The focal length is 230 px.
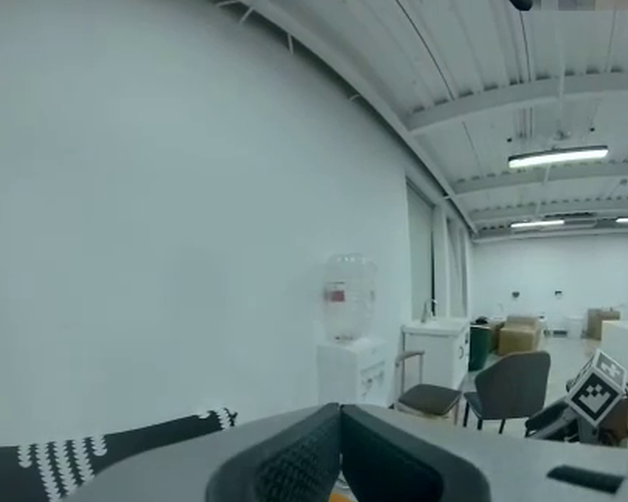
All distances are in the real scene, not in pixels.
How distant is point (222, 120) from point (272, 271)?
71.7cm

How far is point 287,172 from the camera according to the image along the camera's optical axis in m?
1.206

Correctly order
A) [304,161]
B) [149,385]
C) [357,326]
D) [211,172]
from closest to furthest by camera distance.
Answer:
[149,385], [211,172], [357,326], [304,161]

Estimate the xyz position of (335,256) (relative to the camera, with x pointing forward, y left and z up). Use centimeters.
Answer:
(123.6, -11.4, -2.7)

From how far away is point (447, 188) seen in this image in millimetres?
3165

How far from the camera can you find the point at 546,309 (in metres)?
3.654

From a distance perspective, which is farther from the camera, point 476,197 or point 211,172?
point 476,197

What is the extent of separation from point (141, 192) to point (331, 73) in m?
1.634

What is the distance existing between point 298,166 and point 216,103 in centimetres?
51.3

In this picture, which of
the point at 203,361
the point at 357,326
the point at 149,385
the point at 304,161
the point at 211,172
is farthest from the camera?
the point at 304,161

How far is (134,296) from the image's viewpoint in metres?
0.660

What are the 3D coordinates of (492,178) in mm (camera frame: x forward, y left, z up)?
(2974, -2641, 1190)

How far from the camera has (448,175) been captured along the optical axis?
10.555ft

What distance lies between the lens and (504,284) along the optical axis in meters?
4.395

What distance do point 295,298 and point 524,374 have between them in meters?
1.223

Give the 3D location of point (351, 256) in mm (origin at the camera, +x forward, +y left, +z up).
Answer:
(1195, -191, -25)

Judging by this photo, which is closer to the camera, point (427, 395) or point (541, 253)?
point (427, 395)

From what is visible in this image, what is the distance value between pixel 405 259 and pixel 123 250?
2074 mm

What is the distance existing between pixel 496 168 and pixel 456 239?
1.672 meters

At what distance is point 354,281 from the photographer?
1150mm

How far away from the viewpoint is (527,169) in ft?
8.495

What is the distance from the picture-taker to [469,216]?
14.313 feet

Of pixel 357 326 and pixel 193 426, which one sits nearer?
pixel 193 426
